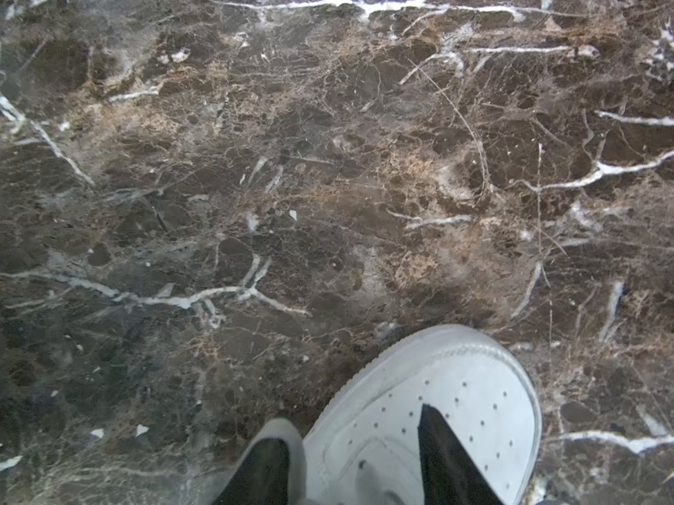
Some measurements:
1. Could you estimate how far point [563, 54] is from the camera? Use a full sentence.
The distance between the lens and point [563, 54] is 0.230 meters.
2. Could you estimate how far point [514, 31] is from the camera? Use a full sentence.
The distance between the lens and point [514, 31] is 0.240 meters.
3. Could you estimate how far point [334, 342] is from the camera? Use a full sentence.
The distance between the lens and point [334, 342] is 0.189 meters.
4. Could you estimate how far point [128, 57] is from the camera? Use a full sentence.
The distance between the lens and point [128, 57] is 0.267 meters.
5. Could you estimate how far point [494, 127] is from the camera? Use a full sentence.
The distance between the lens and point [494, 127] is 0.218 meters.
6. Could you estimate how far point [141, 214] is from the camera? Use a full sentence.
The distance between the lens and point [141, 214] is 0.226 meters.
